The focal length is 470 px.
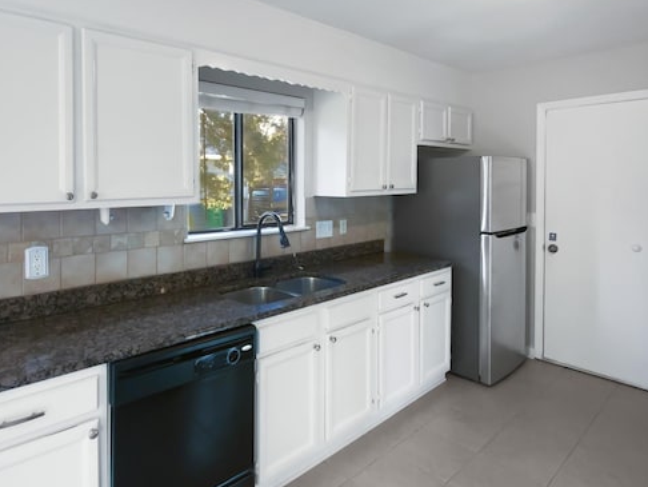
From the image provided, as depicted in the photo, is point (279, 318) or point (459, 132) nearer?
point (279, 318)

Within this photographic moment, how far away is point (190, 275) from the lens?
8.02 feet

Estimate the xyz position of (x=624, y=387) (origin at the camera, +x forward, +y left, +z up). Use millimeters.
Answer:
(3493, -2140, -1035)

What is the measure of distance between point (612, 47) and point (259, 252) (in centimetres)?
282

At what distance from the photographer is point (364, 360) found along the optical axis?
2644 mm

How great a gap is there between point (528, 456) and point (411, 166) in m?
1.98

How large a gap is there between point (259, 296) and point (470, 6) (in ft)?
6.24

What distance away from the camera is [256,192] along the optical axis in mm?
2975

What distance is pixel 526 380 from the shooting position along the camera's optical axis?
3.55 m

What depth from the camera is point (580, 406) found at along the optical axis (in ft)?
10.4

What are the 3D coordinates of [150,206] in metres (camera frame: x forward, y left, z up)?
(2.10, 0.79, 0.17)

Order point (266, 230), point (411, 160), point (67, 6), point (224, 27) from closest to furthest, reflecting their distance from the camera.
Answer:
point (67, 6), point (224, 27), point (266, 230), point (411, 160)

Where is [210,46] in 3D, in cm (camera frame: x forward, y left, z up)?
(218, 53, 91)

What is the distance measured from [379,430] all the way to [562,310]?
1933mm

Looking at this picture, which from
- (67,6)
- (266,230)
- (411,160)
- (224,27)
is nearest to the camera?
(67,6)

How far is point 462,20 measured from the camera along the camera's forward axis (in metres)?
2.80

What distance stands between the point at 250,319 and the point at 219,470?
619mm

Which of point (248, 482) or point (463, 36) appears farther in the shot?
point (463, 36)

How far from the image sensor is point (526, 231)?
12.7 ft

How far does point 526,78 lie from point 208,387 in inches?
136

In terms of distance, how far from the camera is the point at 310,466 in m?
2.36

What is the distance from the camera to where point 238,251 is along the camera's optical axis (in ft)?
8.95

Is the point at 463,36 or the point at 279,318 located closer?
the point at 279,318
